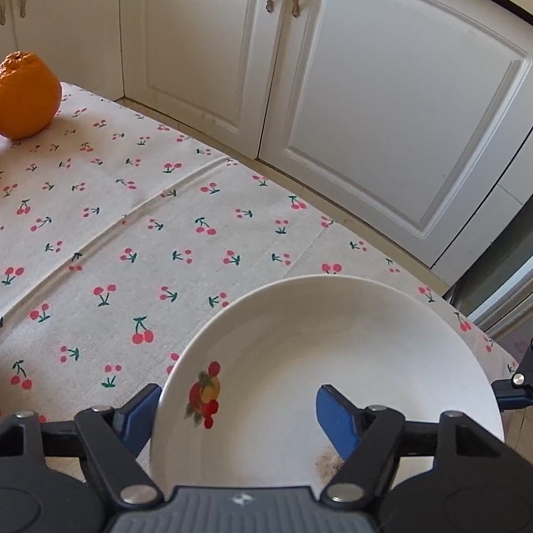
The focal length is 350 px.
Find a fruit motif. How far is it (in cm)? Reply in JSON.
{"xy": [208, 393], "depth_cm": 15.1}
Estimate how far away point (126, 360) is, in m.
0.183
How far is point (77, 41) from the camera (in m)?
0.795
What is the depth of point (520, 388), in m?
0.154
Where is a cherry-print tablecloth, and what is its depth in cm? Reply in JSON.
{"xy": [104, 236], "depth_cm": 22.3}
